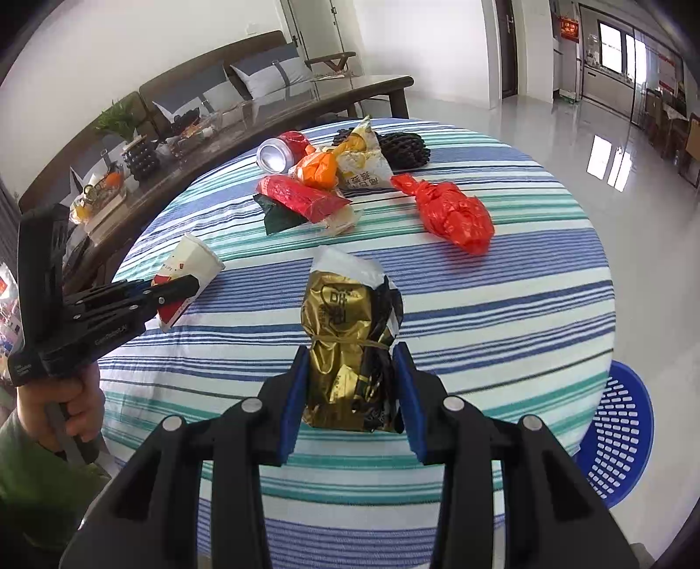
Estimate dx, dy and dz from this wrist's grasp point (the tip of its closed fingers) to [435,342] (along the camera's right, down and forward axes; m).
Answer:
(0.055, -0.004, 0.033)

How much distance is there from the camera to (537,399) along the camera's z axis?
0.397 ft

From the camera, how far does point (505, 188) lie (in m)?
0.252

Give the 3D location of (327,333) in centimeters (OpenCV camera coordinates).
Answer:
(-0.8, 1.8, 11.3)

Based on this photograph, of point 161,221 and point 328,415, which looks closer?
point 328,415

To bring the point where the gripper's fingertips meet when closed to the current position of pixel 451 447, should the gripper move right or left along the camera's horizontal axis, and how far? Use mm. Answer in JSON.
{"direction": "right", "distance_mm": 28}

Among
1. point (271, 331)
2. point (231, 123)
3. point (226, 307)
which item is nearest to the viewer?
point (271, 331)

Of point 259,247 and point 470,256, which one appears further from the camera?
point 259,247

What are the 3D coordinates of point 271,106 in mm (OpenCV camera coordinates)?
(-250, -605, 707)

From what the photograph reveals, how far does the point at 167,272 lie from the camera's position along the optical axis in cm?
19.0

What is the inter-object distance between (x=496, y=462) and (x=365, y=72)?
3.360 meters

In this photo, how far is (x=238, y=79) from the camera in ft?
4.798

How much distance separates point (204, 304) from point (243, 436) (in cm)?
19.6

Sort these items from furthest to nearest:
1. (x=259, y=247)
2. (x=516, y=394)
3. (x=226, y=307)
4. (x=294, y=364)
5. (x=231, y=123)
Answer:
(x=231, y=123), (x=259, y=247), (x=226, y=307), (x=516, y=394), (x=294, y=364)

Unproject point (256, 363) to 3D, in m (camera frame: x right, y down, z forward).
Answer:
(-0.063, 0.051, 0.176)

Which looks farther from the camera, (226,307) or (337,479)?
(226,307)

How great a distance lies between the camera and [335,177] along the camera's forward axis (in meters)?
0.252

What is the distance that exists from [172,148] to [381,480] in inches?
32.45

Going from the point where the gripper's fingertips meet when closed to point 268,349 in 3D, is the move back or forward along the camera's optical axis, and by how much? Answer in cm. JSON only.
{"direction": "forward", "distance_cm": 5.2}

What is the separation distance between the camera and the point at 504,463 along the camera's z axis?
0.202ft

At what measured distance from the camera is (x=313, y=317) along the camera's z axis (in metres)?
0.117

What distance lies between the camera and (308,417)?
4.16 inches

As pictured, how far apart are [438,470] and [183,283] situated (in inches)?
8.59

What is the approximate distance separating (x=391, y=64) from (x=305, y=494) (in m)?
3.148

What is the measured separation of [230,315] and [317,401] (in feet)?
0.452

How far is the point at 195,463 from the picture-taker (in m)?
0.060

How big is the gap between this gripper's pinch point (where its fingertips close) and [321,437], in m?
0.050
